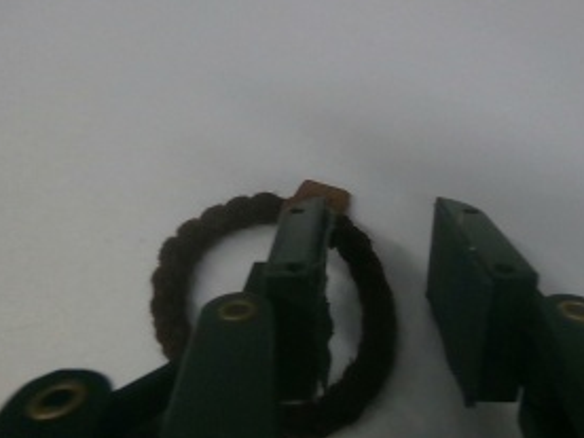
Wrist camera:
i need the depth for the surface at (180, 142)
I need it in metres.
0.149 m
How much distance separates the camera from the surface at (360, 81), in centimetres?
14.6 cm
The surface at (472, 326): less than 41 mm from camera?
No
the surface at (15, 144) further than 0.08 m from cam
Yes
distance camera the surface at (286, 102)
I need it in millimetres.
148 mm
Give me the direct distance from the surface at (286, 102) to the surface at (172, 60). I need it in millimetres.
49 mm
